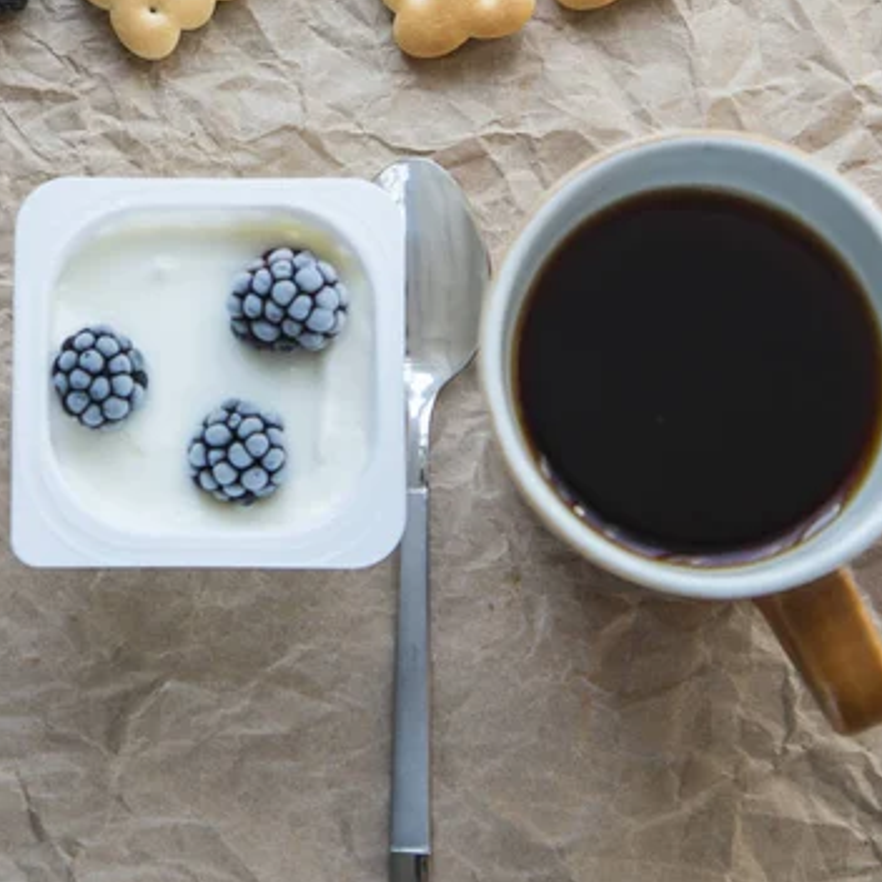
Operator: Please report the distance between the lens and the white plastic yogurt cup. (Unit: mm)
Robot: 479
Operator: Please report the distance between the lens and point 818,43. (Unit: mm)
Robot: 525
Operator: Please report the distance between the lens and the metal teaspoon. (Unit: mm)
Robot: 506
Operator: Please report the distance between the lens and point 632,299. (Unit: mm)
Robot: 455
